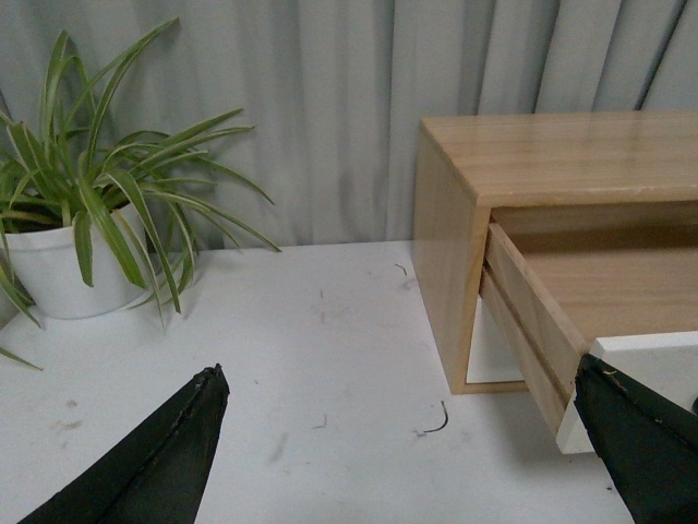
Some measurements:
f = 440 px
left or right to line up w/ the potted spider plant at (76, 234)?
Looks like left.
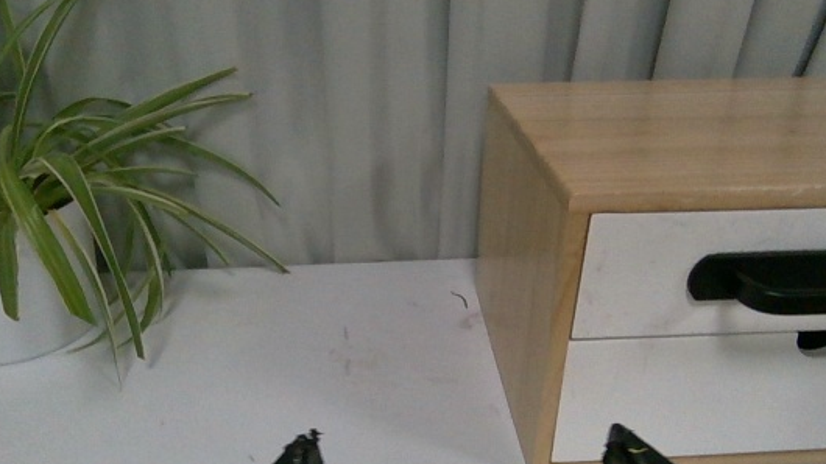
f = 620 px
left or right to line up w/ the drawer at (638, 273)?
Looks like right.
